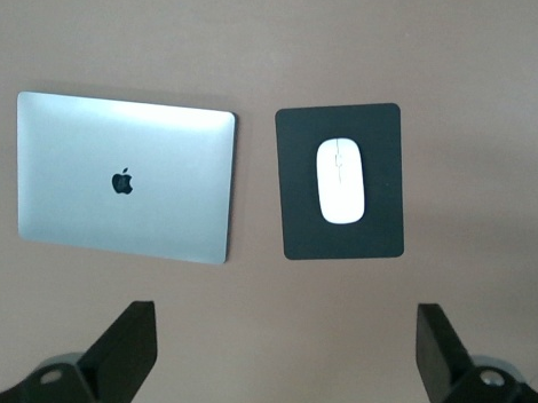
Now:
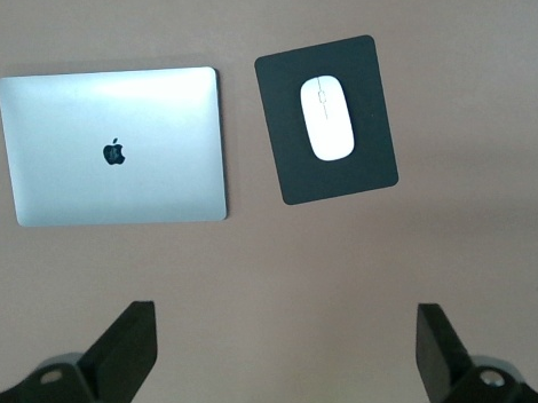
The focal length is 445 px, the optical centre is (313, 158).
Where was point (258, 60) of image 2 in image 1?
[279, 111]
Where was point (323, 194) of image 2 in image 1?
[325, 254]
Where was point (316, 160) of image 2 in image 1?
[323, 221]
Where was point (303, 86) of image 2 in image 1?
[321, 145]
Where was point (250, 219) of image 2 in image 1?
[248, 267]
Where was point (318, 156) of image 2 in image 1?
[326, 217]
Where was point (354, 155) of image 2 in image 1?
[362, 221]
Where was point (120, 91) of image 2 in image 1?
[137, 122]
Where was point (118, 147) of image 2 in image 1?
[127, 177]
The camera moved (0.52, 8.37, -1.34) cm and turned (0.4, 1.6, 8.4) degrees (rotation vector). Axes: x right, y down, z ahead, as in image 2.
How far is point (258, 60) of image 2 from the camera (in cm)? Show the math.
Same point in image 1: (279, 111)
Lens distortion: small
Corrected for the turn = (279, 111) rotated by (-0.4, -1.6, -8.4) degrees = (260, 120)
Disparity in y = 120 − 60 = 60 px
Pixels from centre = 120 − 158 = -38 px
Depth = (focal length × move down − pixels from centre × move ahead) ÷ disparity = (445 × 8.37 − (-38) × (-1.34)) ÷ 60 = (3724.65 − 50.92) ÷ 60 = 3673.73 ÷ 60 = 61.2 cm
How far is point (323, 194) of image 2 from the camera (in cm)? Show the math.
Same point in image 1: (325, 254)
Lens distortion: small
Corrected for the turn = (325, 254) rotated by (-0.4, -1.6, -8.4) degrees = (327, 255)
Disparity in y = 255 − 194 = 61 px
Pixels from centre = 255 − 158 = 97 px
Depth = (focal length × move down − pixels from centre × move ahead) ÷ disparity = (445 × 8.37 − 97 × (-1.34)) ÷ 61 = (3724.65 − (-129.98)) ÷ 61 = 3854.63 ÷ 61 = 63.2 cm
